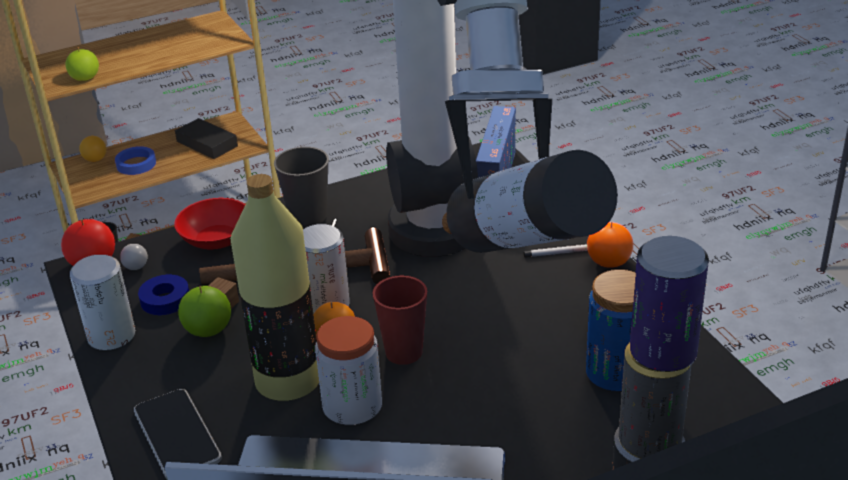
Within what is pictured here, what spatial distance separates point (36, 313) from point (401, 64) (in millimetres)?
1711

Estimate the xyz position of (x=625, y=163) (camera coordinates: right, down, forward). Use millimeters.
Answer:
(596, -226, 3443)

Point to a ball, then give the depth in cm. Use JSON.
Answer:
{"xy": [133, 256], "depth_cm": 173.6}

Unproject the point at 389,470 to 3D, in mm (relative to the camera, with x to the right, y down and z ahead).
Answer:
(-41, 275, 1389)

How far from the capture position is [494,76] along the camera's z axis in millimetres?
1300

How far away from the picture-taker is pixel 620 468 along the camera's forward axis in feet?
2.925

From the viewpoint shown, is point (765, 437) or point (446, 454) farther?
point (446, 454)

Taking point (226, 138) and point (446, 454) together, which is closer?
point (446, 454)

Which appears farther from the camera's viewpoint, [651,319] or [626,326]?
[626,326]

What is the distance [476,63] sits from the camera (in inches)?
51.30

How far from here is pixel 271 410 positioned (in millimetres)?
1499

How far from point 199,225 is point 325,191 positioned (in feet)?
0.683

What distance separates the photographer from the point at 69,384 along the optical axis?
274.7 cm

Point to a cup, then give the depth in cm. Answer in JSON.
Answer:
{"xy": [401, 321], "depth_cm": 150.7}

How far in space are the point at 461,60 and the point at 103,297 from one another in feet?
8.647

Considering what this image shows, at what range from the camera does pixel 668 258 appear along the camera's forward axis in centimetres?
108.1

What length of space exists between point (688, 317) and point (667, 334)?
26 millimetres

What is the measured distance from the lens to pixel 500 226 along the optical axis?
125.3 centimetres

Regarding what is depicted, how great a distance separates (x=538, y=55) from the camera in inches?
152.21
